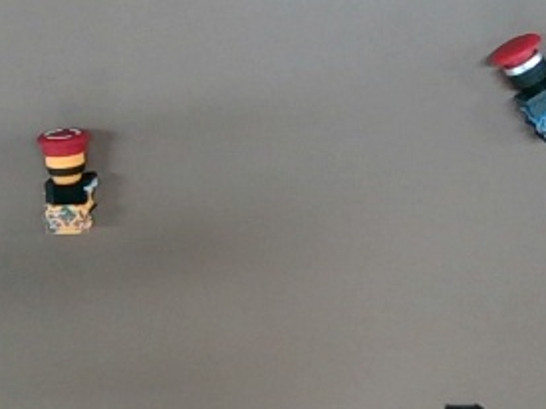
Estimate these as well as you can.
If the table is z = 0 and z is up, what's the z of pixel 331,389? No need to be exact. 0 centimetres
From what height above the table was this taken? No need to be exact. 59 centimetres
